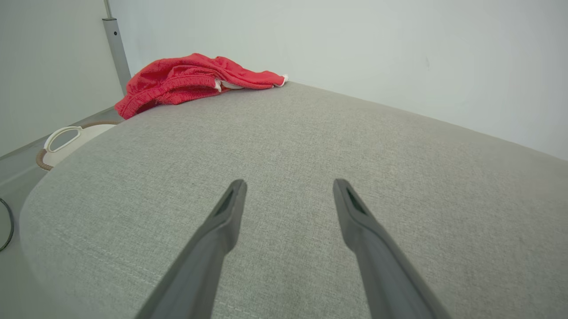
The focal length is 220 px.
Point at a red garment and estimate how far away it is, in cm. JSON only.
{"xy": [174, 81], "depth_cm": 33.0}
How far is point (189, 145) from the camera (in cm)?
25.4
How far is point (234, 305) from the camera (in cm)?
14.3
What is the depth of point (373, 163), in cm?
25.7
